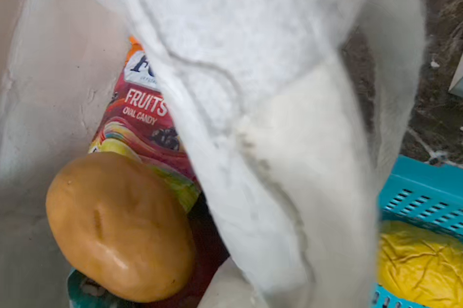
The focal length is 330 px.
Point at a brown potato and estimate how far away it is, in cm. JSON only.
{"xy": [118, 223], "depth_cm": 16.1}
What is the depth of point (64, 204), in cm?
16.1
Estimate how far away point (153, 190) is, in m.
0.178
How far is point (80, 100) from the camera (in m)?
0.242
